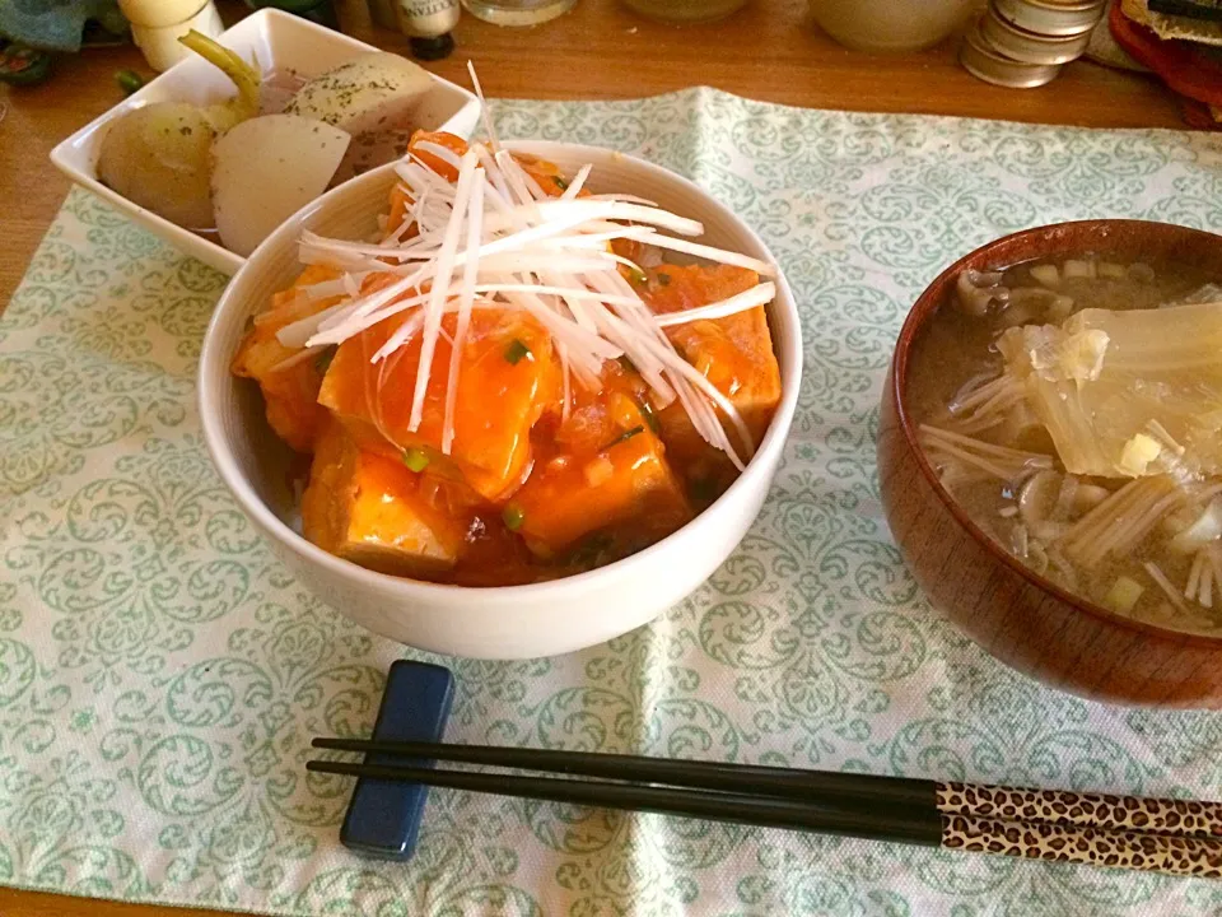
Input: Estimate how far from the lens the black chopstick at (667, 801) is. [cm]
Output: Estimated at 30.1 cm.
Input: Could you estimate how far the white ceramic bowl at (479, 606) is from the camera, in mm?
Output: Somewhere near 283 mm.
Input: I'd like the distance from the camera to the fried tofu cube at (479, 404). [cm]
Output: Its depth is about 28.9 cm.
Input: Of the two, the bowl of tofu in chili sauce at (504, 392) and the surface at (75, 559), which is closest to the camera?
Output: The bowl of tofu in chili sauce at (504, 392) is closest.
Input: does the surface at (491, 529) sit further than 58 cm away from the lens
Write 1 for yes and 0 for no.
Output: 0
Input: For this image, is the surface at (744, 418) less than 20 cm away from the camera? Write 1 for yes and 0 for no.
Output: 0
